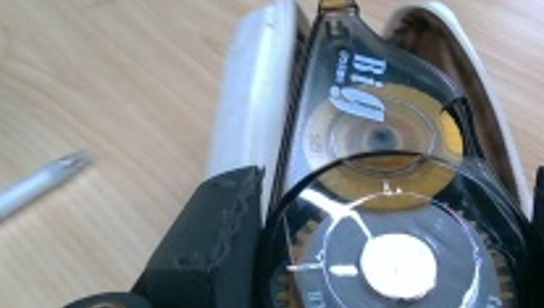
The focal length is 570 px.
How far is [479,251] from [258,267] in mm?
35

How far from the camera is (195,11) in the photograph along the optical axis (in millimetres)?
426

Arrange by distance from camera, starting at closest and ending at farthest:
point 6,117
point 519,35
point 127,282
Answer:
point 127,282 → point 6,117 → point 519,35

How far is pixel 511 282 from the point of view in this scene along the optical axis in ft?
0.275

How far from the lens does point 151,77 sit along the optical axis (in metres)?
0.373

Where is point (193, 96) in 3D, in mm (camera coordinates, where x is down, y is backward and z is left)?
(-35, -357, 46)

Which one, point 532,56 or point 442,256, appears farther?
point 532,56

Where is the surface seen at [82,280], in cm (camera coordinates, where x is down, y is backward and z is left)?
(5.7, -26.7, 8.4)

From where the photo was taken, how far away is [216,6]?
1.413ft

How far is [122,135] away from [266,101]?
17.8cm

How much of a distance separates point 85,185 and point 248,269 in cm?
24.1

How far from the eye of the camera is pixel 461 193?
0.297 ft

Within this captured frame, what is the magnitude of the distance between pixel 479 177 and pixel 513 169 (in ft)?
0.252

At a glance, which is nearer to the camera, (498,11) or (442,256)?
(442,256)

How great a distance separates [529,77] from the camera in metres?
0.352

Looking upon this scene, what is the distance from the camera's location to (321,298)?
0.085 m

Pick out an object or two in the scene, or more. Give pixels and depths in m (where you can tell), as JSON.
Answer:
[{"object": "correction tape dispenser", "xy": [392, 282], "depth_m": 0.084}, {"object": "open white pencil case", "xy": [248, 85]}]

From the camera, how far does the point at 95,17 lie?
428 millimetres
